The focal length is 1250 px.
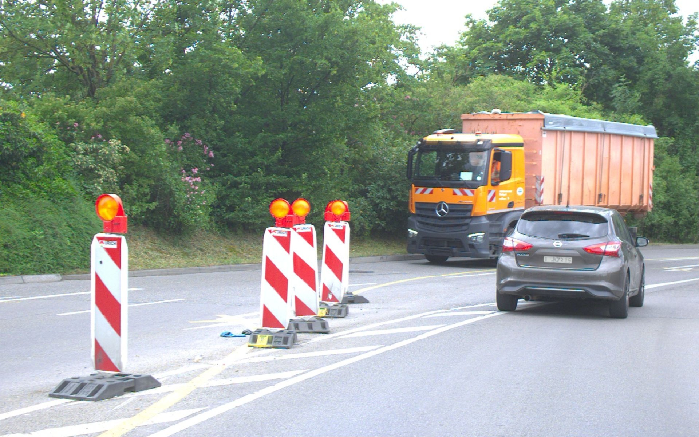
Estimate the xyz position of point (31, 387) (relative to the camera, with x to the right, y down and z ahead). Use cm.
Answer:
(-239, 130, 946)

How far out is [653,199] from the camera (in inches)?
1409

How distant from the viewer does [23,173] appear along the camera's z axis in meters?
22.6

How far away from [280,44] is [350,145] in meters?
3.96

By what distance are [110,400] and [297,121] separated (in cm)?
2193

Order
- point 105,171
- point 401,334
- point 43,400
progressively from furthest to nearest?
point 105,171, point 401,334, point 43,400

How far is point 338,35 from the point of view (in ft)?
99.0

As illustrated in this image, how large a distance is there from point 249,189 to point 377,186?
6089 millimetres

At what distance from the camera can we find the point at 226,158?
29.7m

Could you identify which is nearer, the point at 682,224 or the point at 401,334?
the point at 401,334

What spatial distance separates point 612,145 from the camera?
33.7 m

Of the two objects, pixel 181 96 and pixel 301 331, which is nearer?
pixel 301 331

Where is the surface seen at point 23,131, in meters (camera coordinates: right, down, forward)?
(-5.68, -1.44, 21.85)

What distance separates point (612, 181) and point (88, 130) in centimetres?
1516

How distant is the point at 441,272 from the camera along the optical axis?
89.1ft

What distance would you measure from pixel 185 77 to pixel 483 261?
8736 millimetres

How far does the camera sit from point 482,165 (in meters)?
31.8

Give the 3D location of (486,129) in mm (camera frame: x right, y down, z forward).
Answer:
(3655, -2209, 32764)

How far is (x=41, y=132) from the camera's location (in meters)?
22.8

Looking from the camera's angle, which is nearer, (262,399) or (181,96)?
(262,399)

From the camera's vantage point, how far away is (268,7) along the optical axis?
104 ft

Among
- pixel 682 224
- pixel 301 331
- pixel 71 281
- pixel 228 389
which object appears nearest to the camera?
pixel 228 389

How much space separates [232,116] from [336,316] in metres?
14.8
